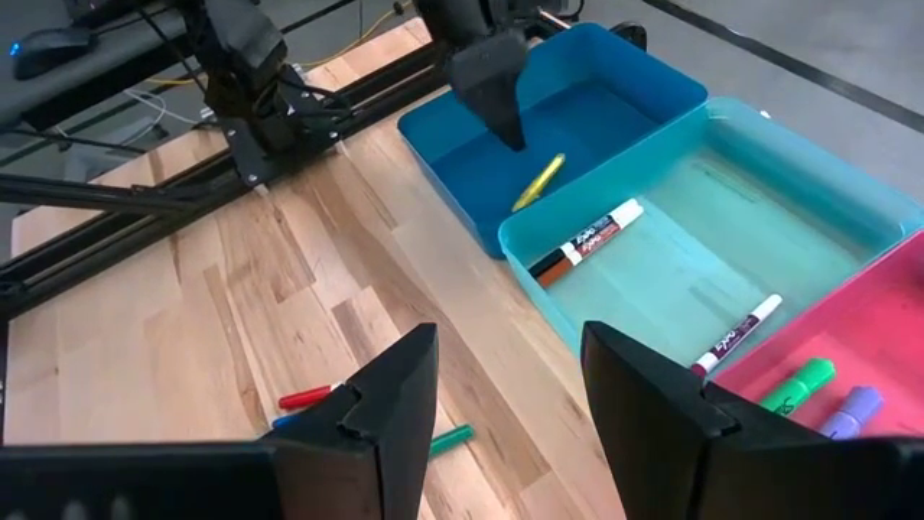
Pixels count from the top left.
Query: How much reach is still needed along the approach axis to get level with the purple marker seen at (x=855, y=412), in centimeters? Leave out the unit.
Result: 15
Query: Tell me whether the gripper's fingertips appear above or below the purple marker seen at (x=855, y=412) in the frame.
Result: above
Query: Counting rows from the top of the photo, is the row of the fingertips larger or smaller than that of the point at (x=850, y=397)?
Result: smaller
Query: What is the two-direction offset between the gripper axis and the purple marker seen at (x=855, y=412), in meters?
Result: 0.24 to the right and 0.14 down
